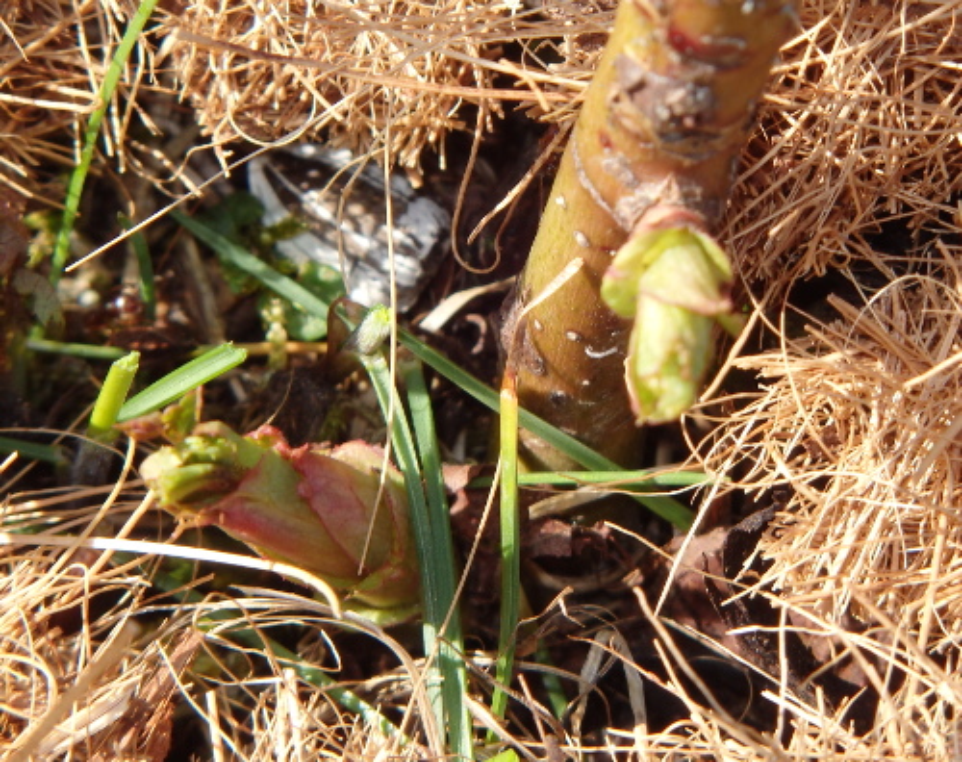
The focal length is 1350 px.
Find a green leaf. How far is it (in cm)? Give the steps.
Position in the image: (183, 381)
Edge pixels: (118, 418), (241, 349)
Size in pixels = sqrt((241 - 118)^2 + (418 - 349)^2) = 141 px
Physical size ≈ 1.8 cm
Distance = focal length * physical size / size in pixels = 1350 * 1.8 / 141 = 17.2 cm
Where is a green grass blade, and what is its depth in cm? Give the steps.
Position in the image: (506, 549)
Edge pixels: (499, 718), (510, 372)
Size in pixels = sqrt((510 - 499)^2 + (718 - 372)^2) = 346 px
Physical size ≈ 4.4 cm
Distance = focal length * physical size / size in pixels = 1350 * 4.4 / 346 = 17.2 cm
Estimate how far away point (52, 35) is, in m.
0.20
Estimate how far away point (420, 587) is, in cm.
17.6
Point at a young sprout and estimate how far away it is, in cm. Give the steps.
Position in the image: (297, 507)
Edge pixels: (160, 449), (414, 555)
Size in pixels = sqrt((414 - 160)^2 + (555 - 449)^2) = 275 px
Physical size ≈ 3.3 cm
Distance = focal length * physical size / size in pixels = 1350 * 3.3 / 275 = 16.2 cm
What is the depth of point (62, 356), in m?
0.21
